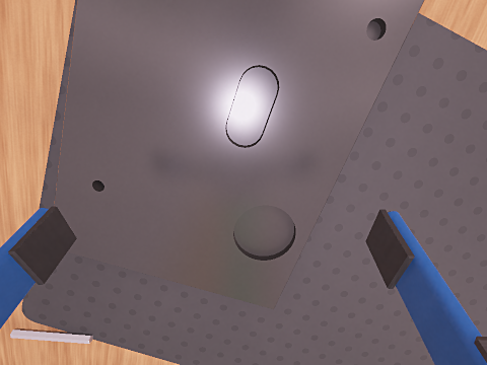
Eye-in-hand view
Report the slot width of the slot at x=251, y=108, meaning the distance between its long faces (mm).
18
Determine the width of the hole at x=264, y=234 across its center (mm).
34
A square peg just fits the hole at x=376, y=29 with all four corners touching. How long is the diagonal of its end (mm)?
8
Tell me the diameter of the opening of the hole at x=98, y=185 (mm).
6
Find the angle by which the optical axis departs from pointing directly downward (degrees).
18
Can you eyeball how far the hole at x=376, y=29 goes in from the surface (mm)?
4
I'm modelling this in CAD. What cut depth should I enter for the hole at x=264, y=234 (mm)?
4
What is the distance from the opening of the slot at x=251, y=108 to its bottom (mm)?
7
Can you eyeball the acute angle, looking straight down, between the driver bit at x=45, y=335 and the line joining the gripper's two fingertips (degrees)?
6
